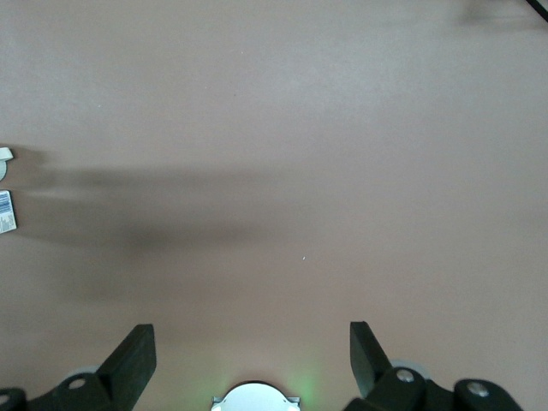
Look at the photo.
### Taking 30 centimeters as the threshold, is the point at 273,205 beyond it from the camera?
Yep.

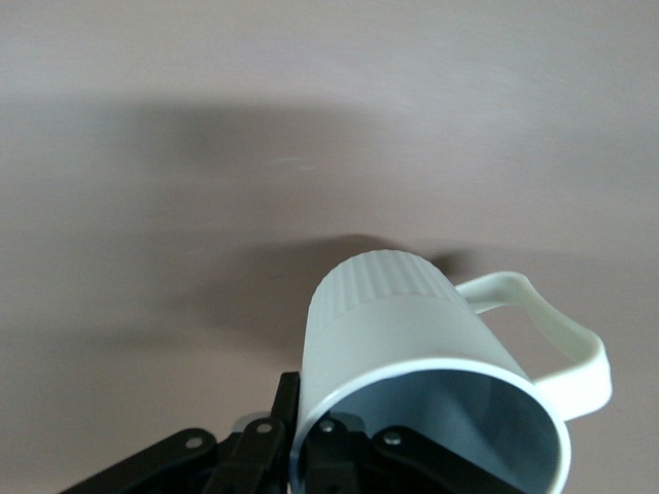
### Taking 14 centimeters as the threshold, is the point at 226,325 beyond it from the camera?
Yep.

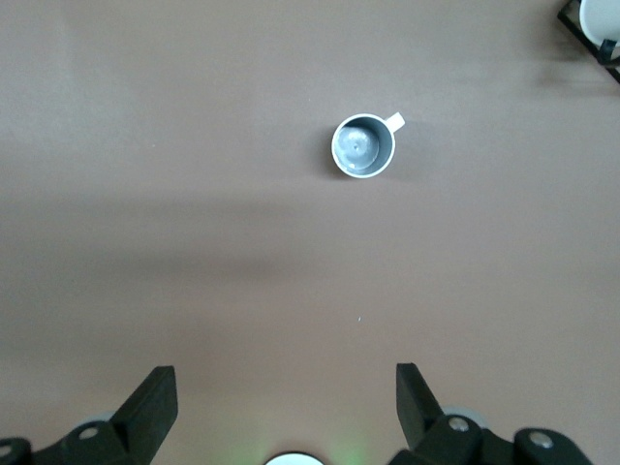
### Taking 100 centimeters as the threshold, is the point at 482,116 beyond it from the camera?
Nope.

